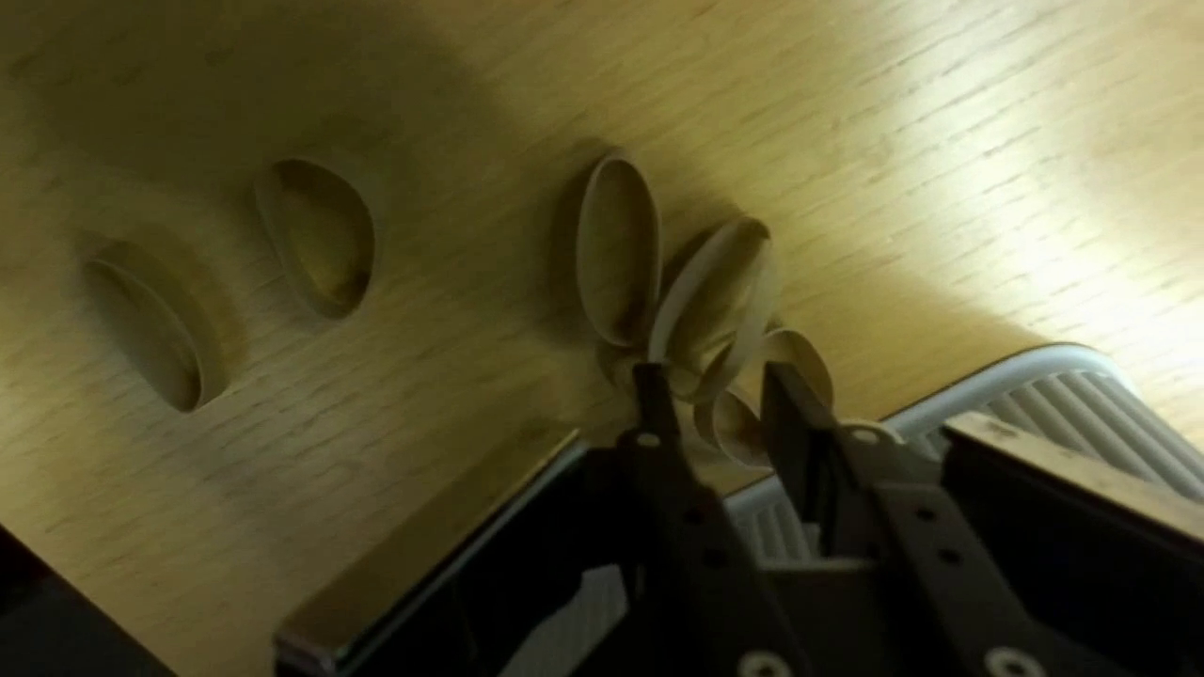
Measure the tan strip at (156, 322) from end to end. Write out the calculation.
Actual size ≈ 5.5 cm
Edges: (101, 252), (214, 396)
Size in pixels = √((214 - 101)² + (396 - 252)²) = 183 px
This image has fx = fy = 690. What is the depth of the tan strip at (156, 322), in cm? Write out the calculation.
Depth = focal length × actual size / size in pixels = 690 × 5.5 / 183 = 20.7 cm
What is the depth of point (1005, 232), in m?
0.19
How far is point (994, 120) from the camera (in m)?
0.18
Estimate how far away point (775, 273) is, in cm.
19.9
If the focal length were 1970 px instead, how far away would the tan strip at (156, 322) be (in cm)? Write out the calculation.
Depth = focal length × actual size / size in pixels = 1970 × 5.5 / 183 = 59.2 cm
